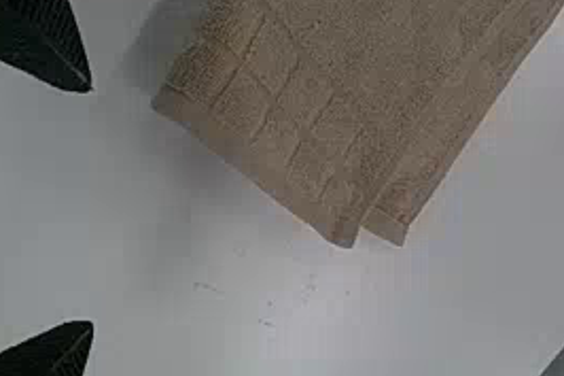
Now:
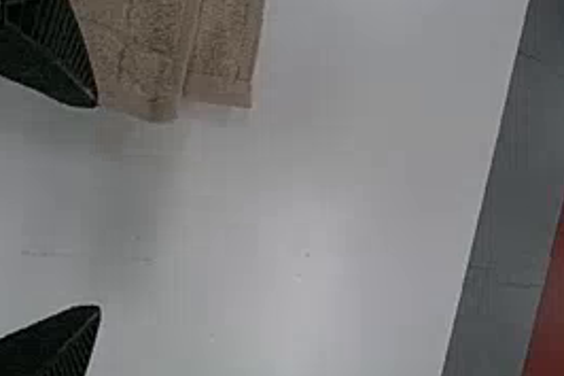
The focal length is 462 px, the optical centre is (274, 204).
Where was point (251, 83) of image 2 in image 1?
[408, 227]
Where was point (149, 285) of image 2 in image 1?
[262, 348]
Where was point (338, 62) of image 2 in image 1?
[482, 227]
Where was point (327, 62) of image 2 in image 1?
[474, 225]
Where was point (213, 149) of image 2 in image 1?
[356, 264]
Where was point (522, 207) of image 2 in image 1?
hidden
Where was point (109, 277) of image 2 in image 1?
[238, 332]
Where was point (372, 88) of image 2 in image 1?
[498, 255]
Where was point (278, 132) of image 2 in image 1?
[410, 267]
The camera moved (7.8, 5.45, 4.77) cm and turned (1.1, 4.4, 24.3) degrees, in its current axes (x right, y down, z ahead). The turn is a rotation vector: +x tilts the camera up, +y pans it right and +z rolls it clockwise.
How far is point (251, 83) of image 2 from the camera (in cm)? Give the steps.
In image 1: (408, 227)
Lens distortion: small
With the camera's turn undone = (408, 227) rotated by (-1.1, -4.4, -24.3) degrees = (371, 186)
Parallax in x = 371 - 251 = 120 px
Pixels from centre = 371 - 274 = 97 px
Depth = (focal length * move right - pixels from centre * move ahead) / parallax = (462 * 7.8 - 97 * 4.77) / 120 = (3603.6 - 462.69) / 120 = 3140.91 / 120 = 26.2 cm
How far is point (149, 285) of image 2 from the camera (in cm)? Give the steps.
In image 1: (262, 348)
Lens distortion: small
With the camera's turn undone = (262, 348) rotated by (-1.1, -4.4, -24.3) degrees = (290, 357)
Parallax in x = 290 - 149 = 141 px
Pixels from centre = 290 - 274 = 16 px
Depth = (focal length * move right - pixels from centre * move ahead) / parallax = (462 * 7.8 - 16 * 4.77) / 141 = (3603.6 - 76.32) / 141 = 3527.28 / 141 = 25.0 cm
